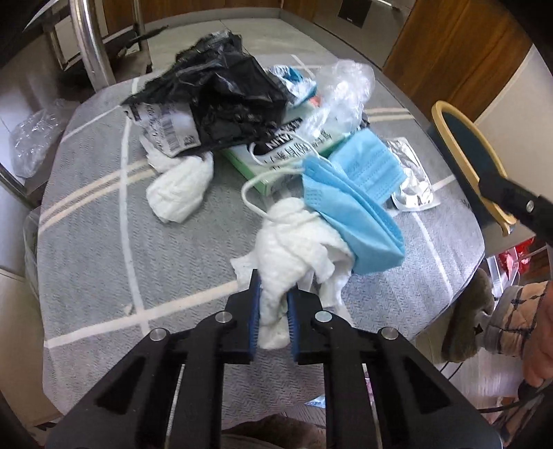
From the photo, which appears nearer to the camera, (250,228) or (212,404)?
(212,404)

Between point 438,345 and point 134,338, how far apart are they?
1.581 ft

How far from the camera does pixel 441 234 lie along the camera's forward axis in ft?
0.56

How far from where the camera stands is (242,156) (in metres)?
0.15

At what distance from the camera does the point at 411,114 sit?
247 millimetres

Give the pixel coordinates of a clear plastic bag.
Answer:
(346, 90)

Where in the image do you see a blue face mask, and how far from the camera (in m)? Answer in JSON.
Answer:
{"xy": [349, 211], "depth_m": 0.114}

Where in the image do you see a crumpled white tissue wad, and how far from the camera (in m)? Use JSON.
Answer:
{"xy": [294, 252], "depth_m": 0.104}

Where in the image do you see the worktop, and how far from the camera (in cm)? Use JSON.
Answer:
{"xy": [104, 249], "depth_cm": 12.5}

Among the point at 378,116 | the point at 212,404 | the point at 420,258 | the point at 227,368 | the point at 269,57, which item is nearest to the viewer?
the point at 212,404

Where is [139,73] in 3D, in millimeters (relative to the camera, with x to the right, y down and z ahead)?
(-385, -440, 397)

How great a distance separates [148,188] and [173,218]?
0.04 m

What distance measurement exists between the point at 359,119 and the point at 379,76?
0.74 m

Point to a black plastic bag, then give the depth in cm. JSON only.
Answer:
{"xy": [225, 93], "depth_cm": 12.5}

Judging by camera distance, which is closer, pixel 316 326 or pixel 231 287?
pixel 316 326

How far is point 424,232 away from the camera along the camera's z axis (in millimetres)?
168

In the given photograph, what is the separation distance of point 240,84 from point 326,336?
15.7 cm

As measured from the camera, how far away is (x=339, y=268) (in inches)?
4.71

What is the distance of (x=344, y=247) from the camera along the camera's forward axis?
0.11 m

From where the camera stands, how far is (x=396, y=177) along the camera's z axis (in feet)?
0.47

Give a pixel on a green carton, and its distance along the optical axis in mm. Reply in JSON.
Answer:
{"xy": [287, 152], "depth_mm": 157}

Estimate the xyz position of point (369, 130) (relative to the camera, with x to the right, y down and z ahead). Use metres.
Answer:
(0.081, -0.081, 0.155)

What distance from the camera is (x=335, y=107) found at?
0.15m
